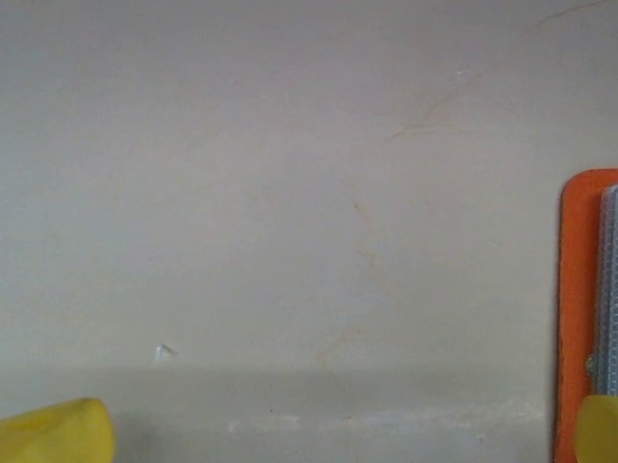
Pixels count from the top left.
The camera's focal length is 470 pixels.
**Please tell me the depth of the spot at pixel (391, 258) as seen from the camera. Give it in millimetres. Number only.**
117

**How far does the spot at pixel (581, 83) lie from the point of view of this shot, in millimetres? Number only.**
114

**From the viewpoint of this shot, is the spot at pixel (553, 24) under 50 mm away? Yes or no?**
no

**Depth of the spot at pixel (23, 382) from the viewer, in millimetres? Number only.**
117

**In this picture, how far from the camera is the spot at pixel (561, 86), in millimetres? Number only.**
114

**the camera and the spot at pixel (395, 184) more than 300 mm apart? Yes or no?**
no

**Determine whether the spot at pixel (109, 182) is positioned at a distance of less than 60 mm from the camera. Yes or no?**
no

